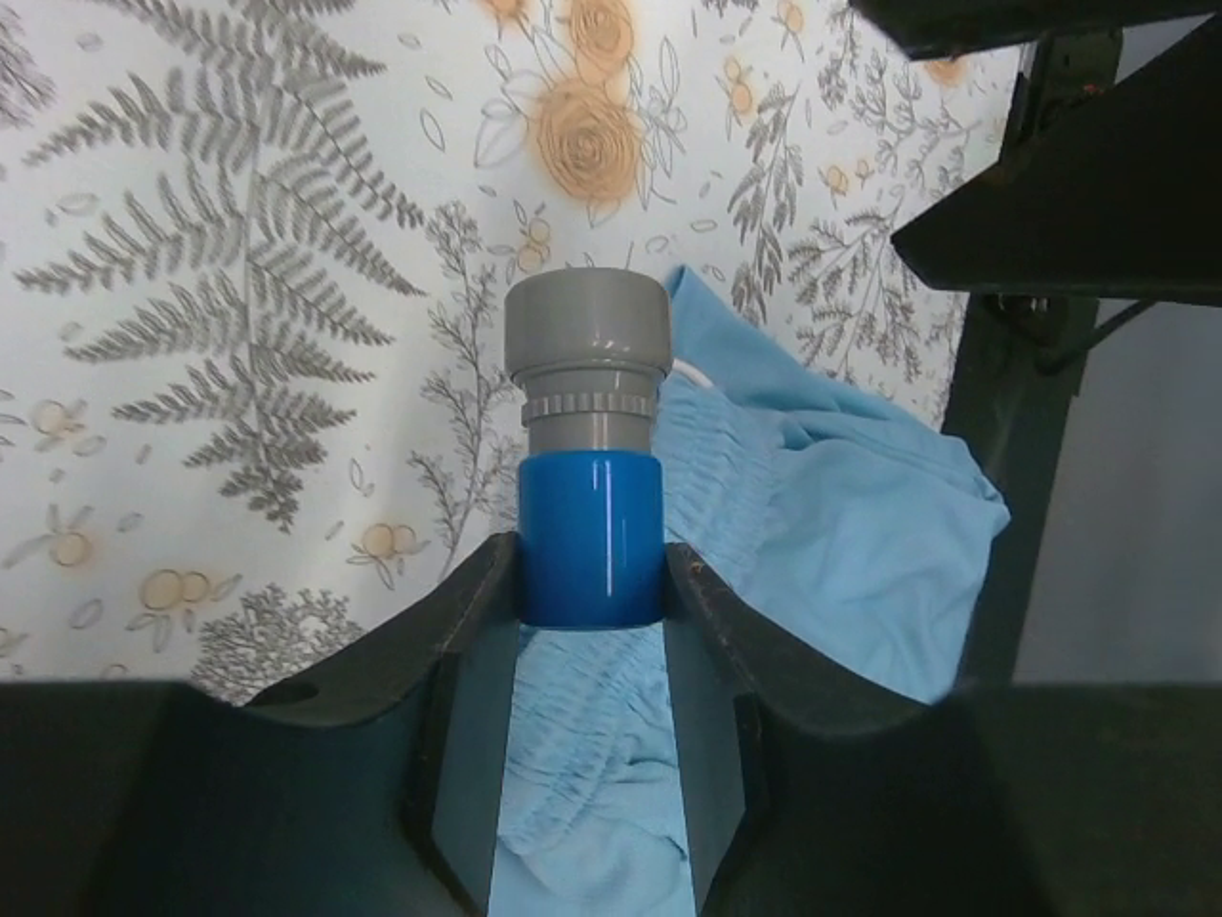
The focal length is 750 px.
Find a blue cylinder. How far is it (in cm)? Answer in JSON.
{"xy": [587, 505], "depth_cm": 13.0}
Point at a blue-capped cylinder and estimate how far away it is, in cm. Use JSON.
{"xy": [587, 329], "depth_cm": 13.1}
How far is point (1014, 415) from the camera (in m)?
0.420
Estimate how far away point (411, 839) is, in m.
0.065
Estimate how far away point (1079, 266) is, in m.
0.130
